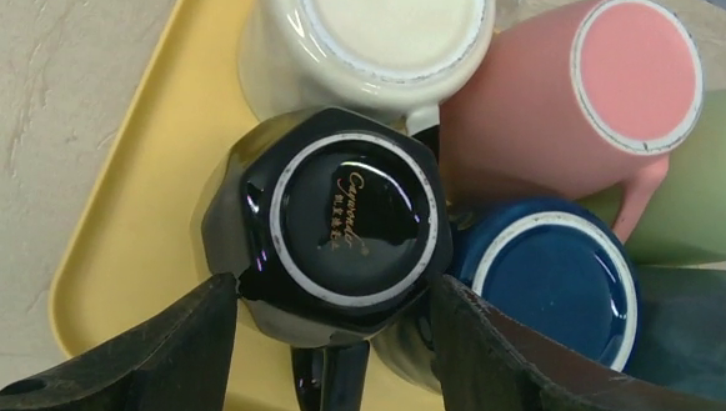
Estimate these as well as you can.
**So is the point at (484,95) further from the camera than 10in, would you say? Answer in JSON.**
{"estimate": false}

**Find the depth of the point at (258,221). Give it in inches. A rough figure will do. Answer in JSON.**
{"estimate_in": 5}

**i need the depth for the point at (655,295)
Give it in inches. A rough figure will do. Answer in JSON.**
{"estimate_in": 9}

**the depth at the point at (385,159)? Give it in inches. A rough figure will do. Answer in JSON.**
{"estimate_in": 6}

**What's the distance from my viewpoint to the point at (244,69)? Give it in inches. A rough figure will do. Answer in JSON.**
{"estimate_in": 9}

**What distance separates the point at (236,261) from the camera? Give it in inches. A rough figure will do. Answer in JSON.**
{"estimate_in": 6}

